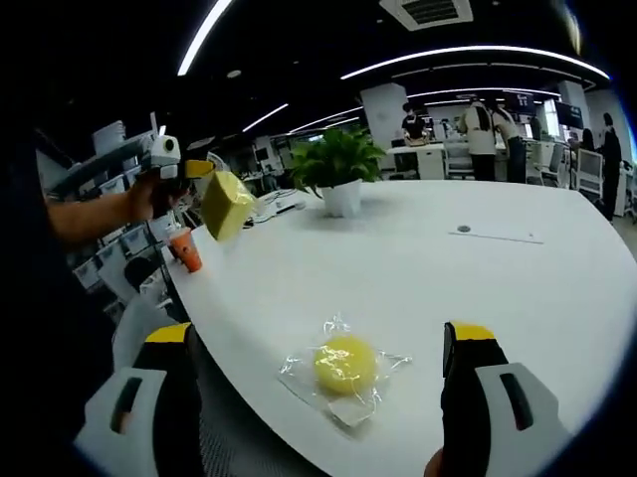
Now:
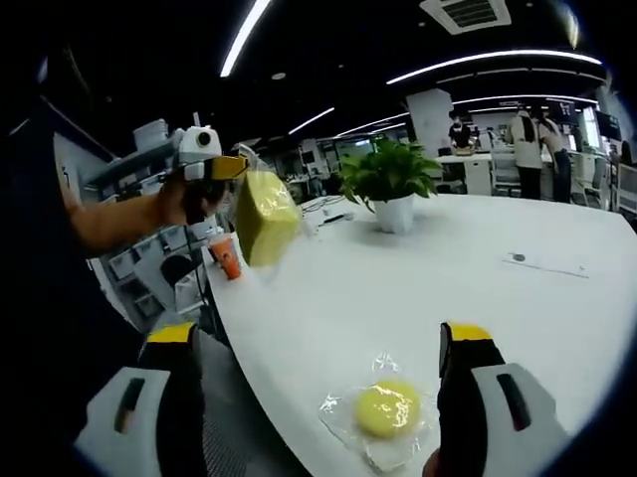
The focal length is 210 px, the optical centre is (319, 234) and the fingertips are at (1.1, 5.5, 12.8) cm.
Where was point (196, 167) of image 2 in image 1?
[171, 168]
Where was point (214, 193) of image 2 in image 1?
[181, 189]
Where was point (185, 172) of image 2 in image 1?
[161, 172]
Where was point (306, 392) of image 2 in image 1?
[266, 359]
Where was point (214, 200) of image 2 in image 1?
[178, 196]
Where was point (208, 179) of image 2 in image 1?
[181, 177]
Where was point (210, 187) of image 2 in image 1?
[180, 184]
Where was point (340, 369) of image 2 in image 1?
[296, 335]
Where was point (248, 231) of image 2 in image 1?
[215, 216]
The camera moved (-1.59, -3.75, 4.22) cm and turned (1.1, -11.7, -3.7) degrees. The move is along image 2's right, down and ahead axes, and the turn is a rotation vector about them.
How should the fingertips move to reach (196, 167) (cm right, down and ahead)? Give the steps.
Same point in image 1: (171, 168)
Lens distortion: too large to triangulate
Estimated depth ≈ 22.1 cm
Right of the camera ≈ -15.5 cm
Down from the camera ≈ -8.5 cm
Offset = (right, down, depth) - fingertips = (-15.5, -8.5, 22.1) - (1.1, 5.5, 12.8) = (-16.6, -14.0, 9.3) cm
Between the fingers? no
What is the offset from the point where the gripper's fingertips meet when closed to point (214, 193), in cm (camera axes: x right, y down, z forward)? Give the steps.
Same point in image 1: (181, 189)
Lens distortion: too large to triangulate
Estimated depth ≈ 26.5 cm
Right of the camera ≈ -14.8 cm
Down from the camera ≈ -5.8 cm
Offset = (right, down, depth) - fingertips = (-14.8, -5.8, 26.5) - (1.1, 5.5, 12.8) = (-15.9, -11.3, 13.7) cm
Between the fingers? no
